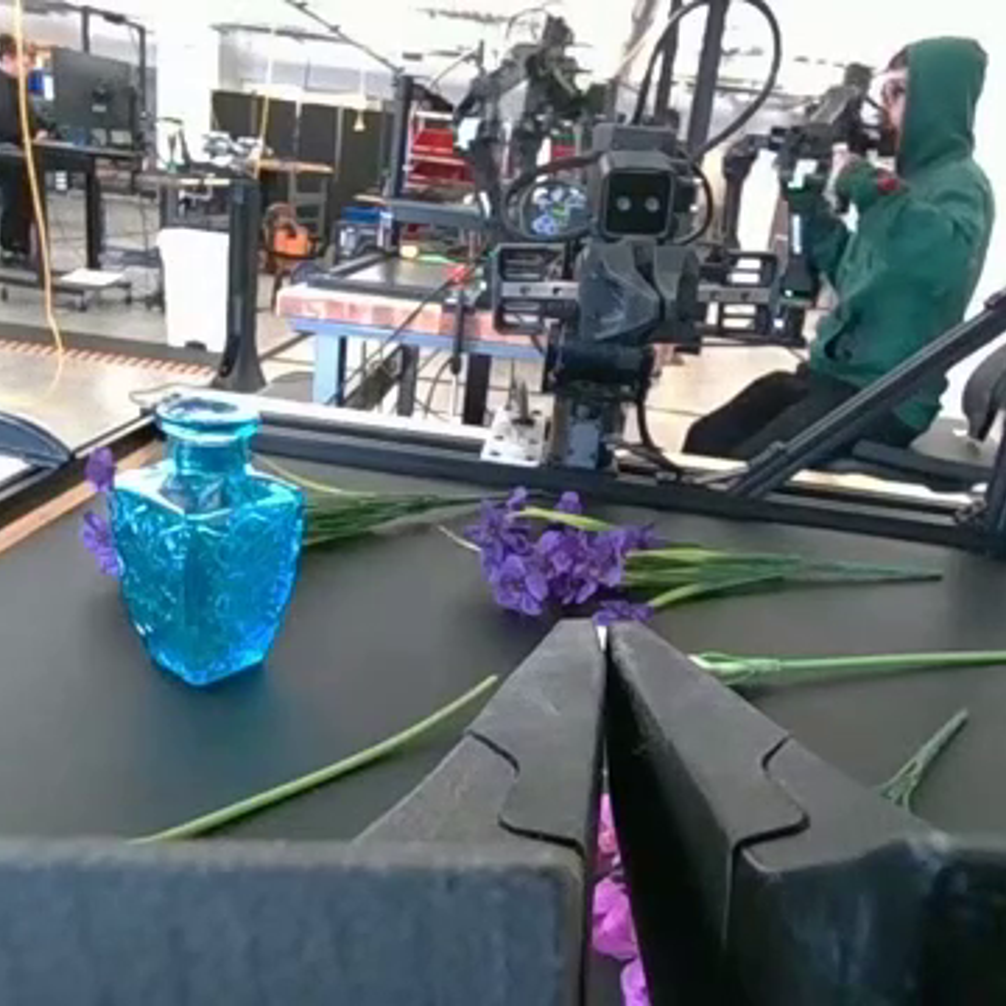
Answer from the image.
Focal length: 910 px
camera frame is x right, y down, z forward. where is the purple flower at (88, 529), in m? (-0.238, 0.009, 0.491)
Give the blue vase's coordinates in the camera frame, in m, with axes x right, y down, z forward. (-0.148, 0.003, 0.418)
